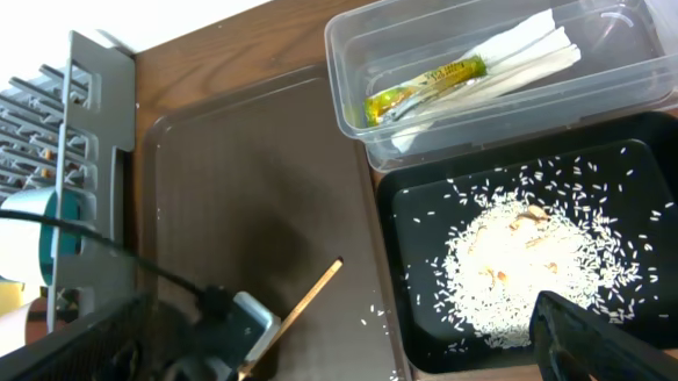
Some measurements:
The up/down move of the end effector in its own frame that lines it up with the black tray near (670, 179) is 6.4 cm down.
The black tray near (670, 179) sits 33.5 cm from the camera.
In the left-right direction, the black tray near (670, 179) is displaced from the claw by 29.6 cm to the right.
